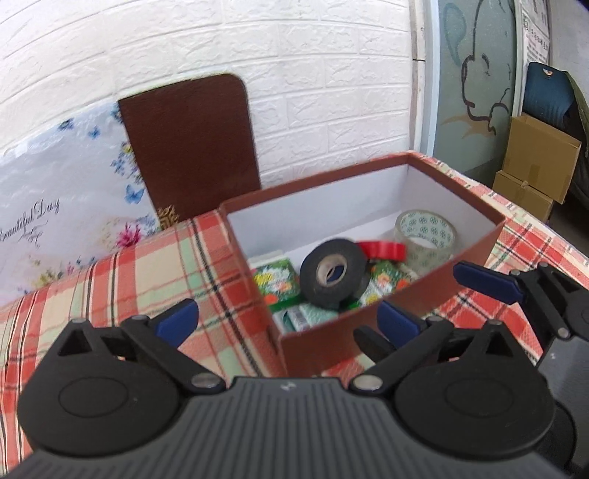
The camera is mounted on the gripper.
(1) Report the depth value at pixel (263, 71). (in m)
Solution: 0.415 m.
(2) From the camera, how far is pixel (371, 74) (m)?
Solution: It's roughly 0.516 m from the lens.
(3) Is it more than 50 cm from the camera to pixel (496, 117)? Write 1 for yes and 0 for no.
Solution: 1
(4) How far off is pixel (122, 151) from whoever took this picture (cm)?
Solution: Around 35.2 cm.
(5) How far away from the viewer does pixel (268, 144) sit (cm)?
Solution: Somewhere near 49.8 cm.
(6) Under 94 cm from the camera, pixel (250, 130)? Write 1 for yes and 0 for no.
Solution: 1
